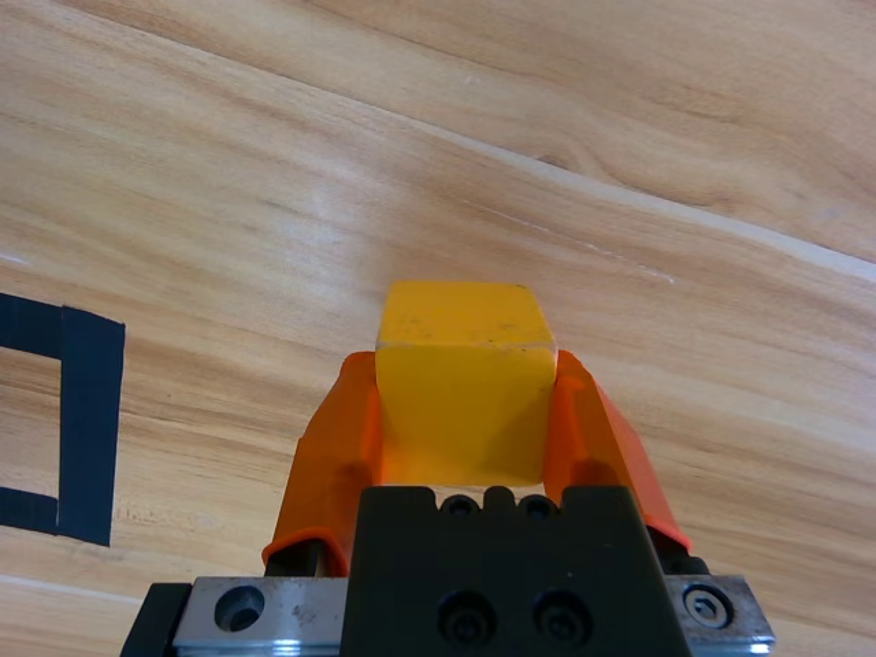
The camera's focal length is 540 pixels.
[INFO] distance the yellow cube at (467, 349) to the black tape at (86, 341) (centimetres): 13.7
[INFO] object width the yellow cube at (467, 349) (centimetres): 4.0
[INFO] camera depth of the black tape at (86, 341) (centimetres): 17.7
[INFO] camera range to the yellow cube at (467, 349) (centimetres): 11.9
